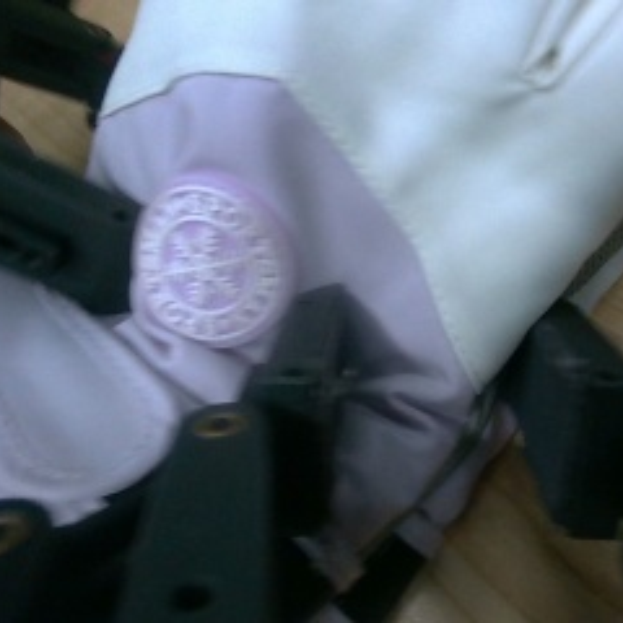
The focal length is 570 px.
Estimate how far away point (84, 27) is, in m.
0.146
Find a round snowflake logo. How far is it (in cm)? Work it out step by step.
Location: (211, 258)
Endpoints: (214, 180), (214, 343)
Size in pixels = 343 - 180 = 163 px
Physical size ≈ 2.8 cm
Depth = focal length × physical size / size in pixels = 570 × 2.8 / 163 = 9.8 cm
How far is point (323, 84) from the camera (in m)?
0.088
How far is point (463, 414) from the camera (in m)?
0.092
